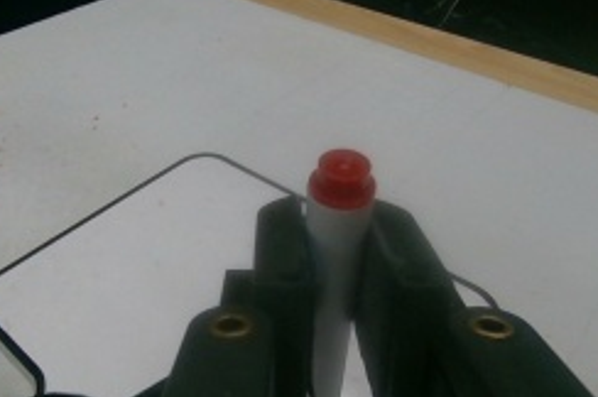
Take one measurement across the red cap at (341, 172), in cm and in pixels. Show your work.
Physical span ≈ 1.0 cm
Endpoints: (341, 150), (341, 209)
Span in the image = 209 − 150 = 59 px
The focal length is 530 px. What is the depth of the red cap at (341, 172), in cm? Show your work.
Distance = focal length × physical span / span in the image = 530 × 1.0 / 59 = 9.0 cm
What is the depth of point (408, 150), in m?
0.339
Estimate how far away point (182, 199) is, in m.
0.301
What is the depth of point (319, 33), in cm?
47.0
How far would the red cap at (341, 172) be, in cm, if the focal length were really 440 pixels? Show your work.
Distance = focal length × physical span / span in the image = 440 × 1.0 / 59 = 7.5 cm
